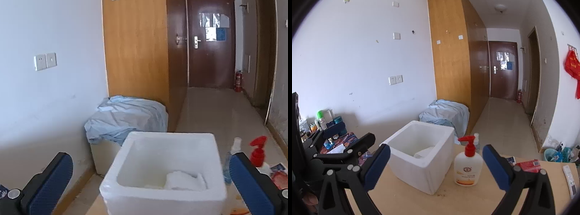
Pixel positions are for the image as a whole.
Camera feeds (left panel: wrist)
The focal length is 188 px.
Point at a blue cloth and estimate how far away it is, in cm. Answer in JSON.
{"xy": [128, 119], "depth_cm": 137.8}
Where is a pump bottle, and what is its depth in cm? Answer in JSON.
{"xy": [258, 155], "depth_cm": 26.3}
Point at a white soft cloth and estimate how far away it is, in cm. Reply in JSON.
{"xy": [186, 181], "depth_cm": 34.7}
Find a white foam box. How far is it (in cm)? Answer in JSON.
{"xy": [164, 209], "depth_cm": 21.8}
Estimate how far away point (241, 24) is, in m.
3.329
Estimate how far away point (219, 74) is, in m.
3.797
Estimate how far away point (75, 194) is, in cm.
122.5
